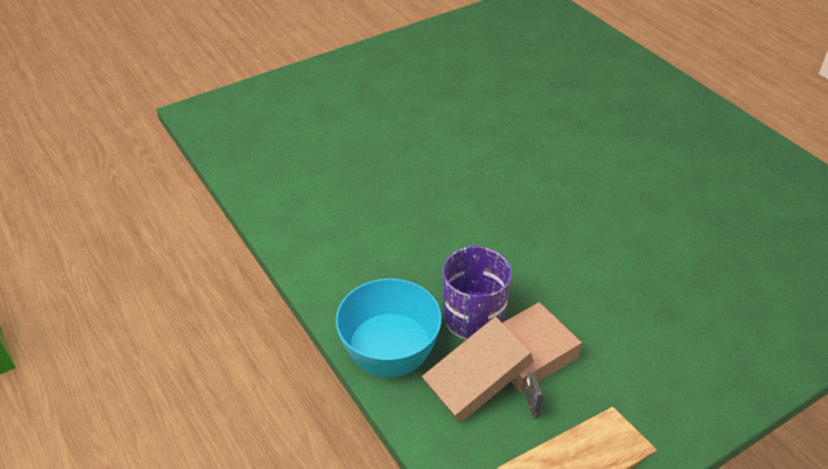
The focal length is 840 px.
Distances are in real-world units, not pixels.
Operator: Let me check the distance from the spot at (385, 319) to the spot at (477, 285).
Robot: 14.7 centimeters
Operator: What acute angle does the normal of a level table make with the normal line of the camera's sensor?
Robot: 46°
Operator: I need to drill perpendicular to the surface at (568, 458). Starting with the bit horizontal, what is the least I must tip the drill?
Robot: 78°
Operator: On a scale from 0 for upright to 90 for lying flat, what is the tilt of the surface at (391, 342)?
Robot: 90°
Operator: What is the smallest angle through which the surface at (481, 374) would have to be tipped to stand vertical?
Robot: 71°
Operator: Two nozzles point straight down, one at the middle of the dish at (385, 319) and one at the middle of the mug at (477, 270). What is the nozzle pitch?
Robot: 13.3 centimeters
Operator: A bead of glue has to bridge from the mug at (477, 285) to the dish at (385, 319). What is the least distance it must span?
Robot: 1.5 centimeters
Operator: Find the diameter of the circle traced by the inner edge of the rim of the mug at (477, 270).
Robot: 9.1 centimeters
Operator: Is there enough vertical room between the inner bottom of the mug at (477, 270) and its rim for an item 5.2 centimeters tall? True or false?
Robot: true
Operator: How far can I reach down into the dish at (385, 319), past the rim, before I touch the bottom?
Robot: 5.8 centimeters
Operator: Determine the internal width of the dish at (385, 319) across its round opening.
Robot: 14.1 centimeters
